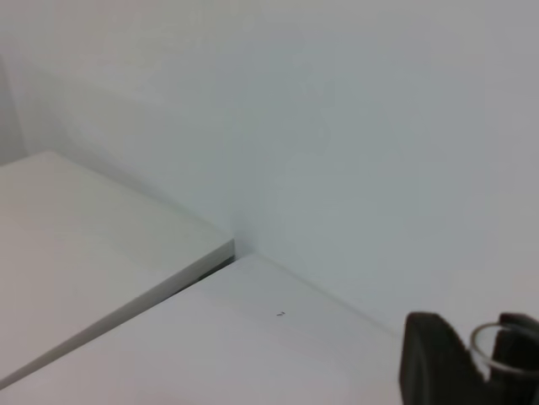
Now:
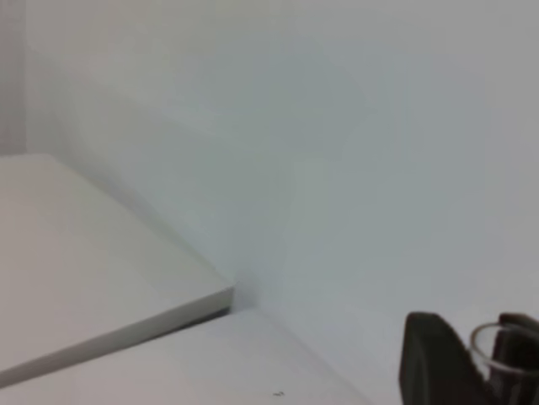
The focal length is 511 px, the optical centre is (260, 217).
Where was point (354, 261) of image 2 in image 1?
[317, 206]
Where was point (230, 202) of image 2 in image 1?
[216, 173]
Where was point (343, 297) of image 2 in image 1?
[315, 233]
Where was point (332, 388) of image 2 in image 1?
[320, 302]
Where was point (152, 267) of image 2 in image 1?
[166, 235]
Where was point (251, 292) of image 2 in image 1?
[248, 241]
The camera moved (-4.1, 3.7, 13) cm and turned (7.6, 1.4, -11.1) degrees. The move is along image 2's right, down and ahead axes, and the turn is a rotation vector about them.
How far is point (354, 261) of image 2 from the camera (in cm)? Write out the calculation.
In image 1: (317, 206)
Lens distortion: small
Without the rotation = (317, 206) rotated by (-7.6, -1.4, 11.1) degrees = (299, 284)
Parallax in x = 299 − 354 = -55 px
Pixels from centre = 299 − 260 = 39 px
Depth = (focal length × move right − pixels from centre × move ahead) ÷ parallax = (511 × (-4.1) − 39 × 13) ÷ (-55) = (-2095.1 − 507) ÷ (-55) = -2602.1 ÷ (-55) = 47.3 cm
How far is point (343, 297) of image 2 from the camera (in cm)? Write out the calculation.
In image 1: (315, 233)
Lens distortion: small
Without the rotation = (315, 233) rotated by (-7.6, -1.4, 11.1) degrees = (292, 310)
Parallax in x = 292 − 343 = -51 px
Pixels from centre = 292 − 260 = 32 px
Depth = (focal length × move right − pixels from centre × move ahead) ÷ parallax = (511 × (-4.1) − 32 × 13) ÷ (-51) = (-2095.1 − 416) ÷ (-51) = -2511.1 ÷ (-51) = 49.2 cm
